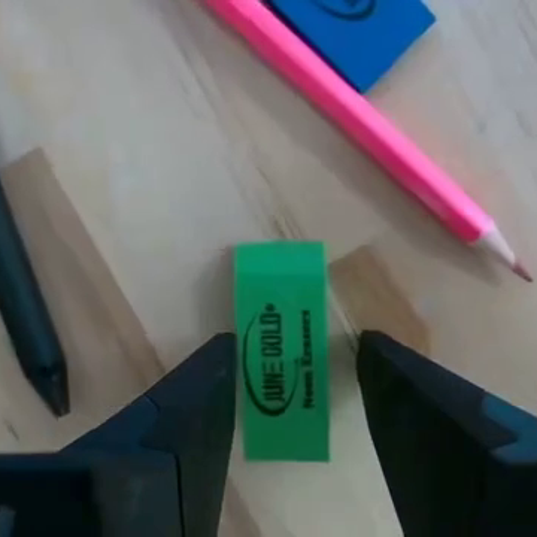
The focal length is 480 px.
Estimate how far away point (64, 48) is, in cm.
10.3
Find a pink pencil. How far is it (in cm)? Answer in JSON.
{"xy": [276, 44], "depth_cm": 9.5}
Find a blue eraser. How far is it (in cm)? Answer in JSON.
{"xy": [360, 32], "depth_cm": 9.3}
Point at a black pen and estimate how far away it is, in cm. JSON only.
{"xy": [45, 352], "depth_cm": 10.7}
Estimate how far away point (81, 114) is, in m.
0.104
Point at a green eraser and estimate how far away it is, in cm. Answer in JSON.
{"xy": [281, 267], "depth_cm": 9.5}
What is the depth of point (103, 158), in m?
0.105
